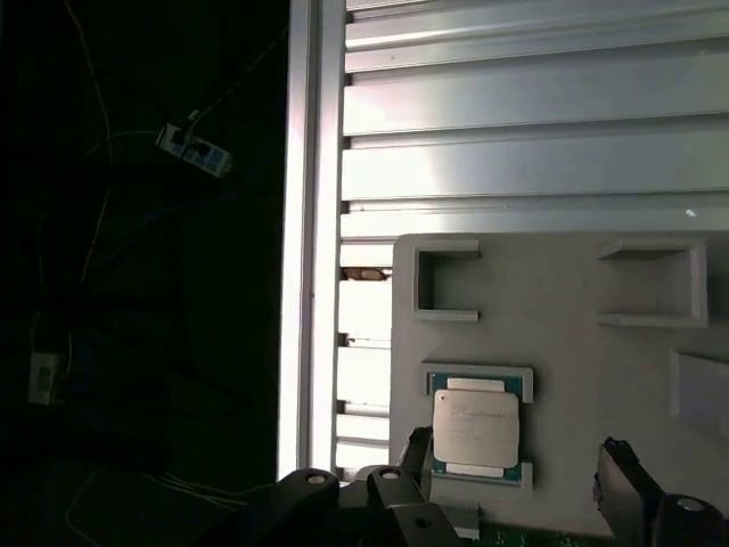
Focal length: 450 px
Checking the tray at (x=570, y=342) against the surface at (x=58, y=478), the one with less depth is the tray at (x=570, y=342).
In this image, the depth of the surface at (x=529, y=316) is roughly 9 inches.
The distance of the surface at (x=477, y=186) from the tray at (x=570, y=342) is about 4 inches.
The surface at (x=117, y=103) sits 50 inches from the camera.
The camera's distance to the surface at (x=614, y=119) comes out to 9 inches.
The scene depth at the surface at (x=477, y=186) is 10 inches.
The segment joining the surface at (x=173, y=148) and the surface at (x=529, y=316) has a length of 48 inches.
